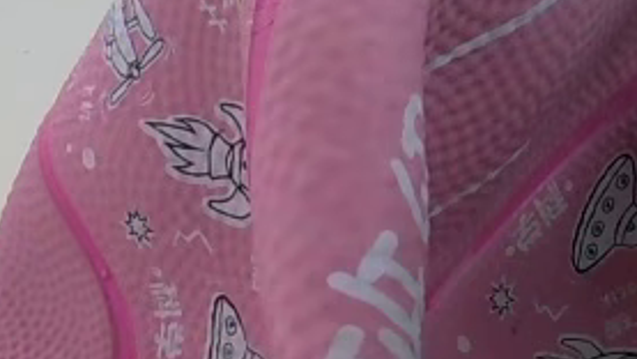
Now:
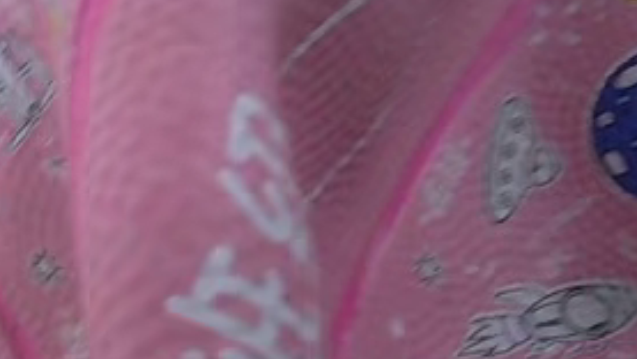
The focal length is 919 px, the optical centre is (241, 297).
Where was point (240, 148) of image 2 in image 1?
moved
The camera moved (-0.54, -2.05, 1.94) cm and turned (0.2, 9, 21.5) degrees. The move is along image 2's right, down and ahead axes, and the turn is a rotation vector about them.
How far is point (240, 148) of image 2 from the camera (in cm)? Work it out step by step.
In image 1: it moved, so can't triangulate
Depth by eye ≈ 7.2 cm
